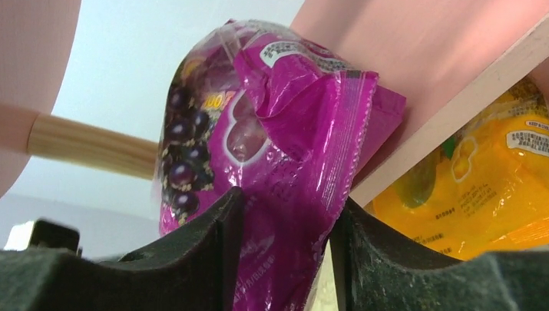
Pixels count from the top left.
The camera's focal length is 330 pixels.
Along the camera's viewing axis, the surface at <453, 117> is 4.7 in out.
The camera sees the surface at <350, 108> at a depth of 4.1 in.
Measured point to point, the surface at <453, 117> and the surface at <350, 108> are 1.7 in apart.
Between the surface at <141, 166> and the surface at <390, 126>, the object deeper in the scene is the surface at <141, 166>.
